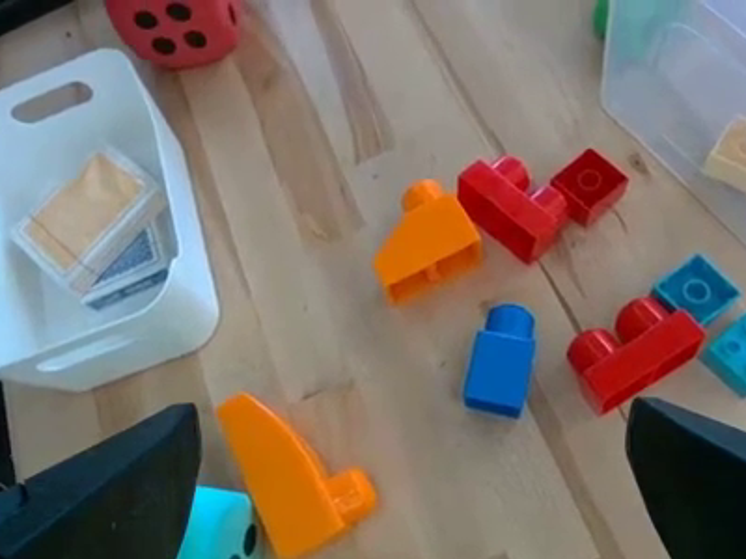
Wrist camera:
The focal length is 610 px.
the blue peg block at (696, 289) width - 3.2 cm.
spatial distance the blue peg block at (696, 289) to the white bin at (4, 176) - 45.4 cm.
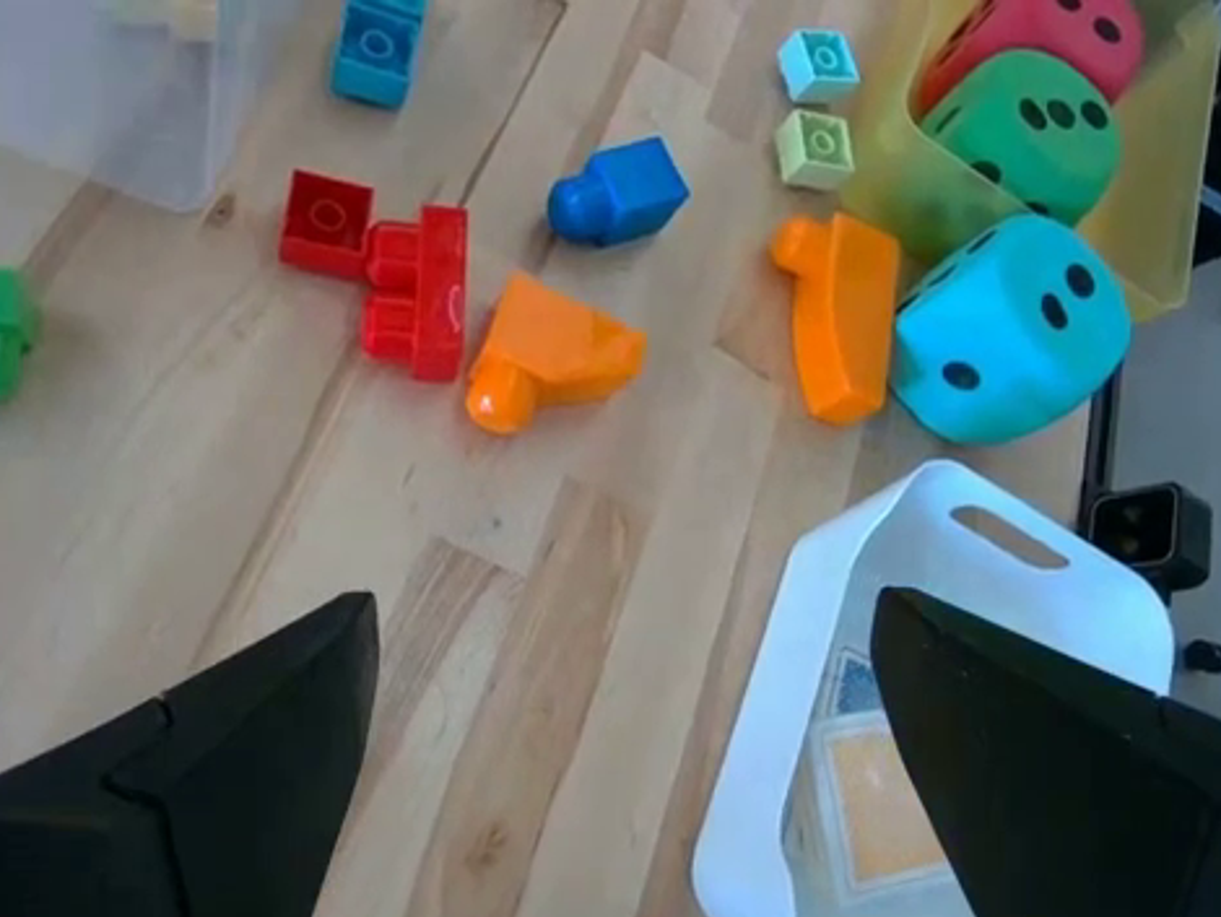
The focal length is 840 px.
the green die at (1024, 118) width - 8.6 cm.
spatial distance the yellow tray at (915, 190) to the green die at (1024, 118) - 5.6 cm.
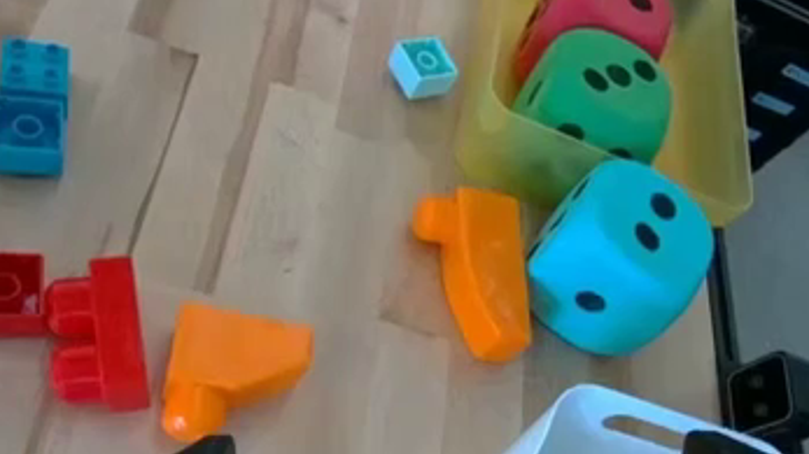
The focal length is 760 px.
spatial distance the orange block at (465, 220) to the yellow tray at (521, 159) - 6.0 cm.
